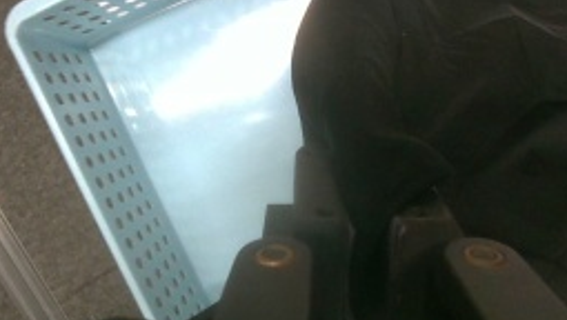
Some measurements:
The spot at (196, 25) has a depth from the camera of 14 inches.
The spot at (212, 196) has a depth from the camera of 15 inches.
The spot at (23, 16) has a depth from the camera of 12 inches.
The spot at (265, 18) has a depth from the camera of 14 inches.
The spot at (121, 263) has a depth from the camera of 12 inches.
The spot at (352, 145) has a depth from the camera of 4 inches.
